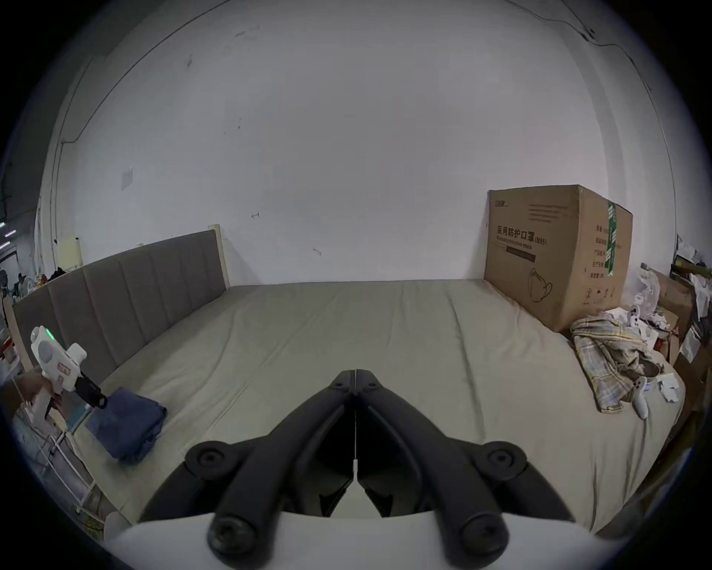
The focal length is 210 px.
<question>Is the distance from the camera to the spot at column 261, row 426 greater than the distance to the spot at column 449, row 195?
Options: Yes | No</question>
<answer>No</answer>
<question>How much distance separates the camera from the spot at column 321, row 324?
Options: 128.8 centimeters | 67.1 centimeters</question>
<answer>67.1 centimeters</answer>
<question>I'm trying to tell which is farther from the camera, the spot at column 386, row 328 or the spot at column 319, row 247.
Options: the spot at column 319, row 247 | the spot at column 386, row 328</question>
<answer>the spot at column 319, row 247</answer>
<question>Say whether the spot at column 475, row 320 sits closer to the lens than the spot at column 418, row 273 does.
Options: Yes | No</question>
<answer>Yes</answer>
